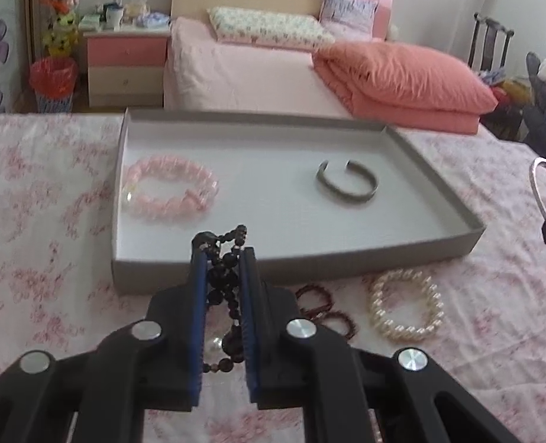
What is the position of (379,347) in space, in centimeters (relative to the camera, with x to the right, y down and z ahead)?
(7.6, 8.9, 23.9)

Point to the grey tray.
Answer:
[284, 256]

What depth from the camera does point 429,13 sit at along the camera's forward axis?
7.693 ft

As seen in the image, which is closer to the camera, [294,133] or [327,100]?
[294,133]

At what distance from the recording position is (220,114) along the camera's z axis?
1.239ft

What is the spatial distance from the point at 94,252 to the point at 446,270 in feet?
0.986

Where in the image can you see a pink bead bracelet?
(171, 185)

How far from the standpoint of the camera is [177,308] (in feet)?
0.283

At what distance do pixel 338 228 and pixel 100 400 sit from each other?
0.931 ft

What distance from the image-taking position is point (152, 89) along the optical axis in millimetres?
1814

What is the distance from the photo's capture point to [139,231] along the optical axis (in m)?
0.267

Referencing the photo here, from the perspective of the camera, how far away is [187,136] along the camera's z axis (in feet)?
1.215

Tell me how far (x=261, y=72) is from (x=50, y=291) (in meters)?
1.372

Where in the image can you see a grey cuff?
(346,182)

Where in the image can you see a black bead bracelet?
(232, 306)

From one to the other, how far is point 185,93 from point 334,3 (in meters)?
1.324

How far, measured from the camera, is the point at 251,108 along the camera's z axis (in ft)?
3.797

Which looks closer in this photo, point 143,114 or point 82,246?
point 82,246

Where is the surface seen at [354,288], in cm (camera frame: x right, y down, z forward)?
(6.4, 5.3, 27.5)

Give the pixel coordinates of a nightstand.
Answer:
(124, 64)

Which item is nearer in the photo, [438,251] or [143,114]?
[438,251]

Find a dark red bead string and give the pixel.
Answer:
(322, 312)

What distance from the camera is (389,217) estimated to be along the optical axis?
0.351m
